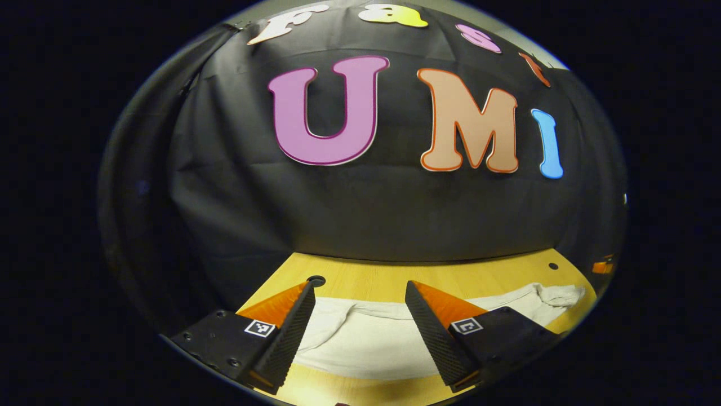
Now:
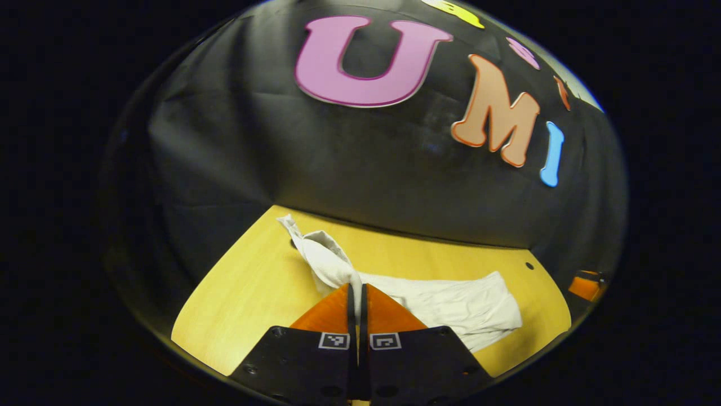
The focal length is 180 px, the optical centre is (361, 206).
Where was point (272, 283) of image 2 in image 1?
hidden
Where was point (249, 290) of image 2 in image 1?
hidden
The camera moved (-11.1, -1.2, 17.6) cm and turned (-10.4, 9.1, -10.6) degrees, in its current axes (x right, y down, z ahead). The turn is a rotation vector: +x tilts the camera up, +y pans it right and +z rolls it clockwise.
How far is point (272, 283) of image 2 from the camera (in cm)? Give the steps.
Same point in image 1: hidden, so can't triangulate
Estimated depth ≈ 25.6 cm
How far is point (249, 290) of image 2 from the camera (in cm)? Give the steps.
Same point in image 1: hidden, so can't triangulate
Estimated depth ≈ 22.8 cm
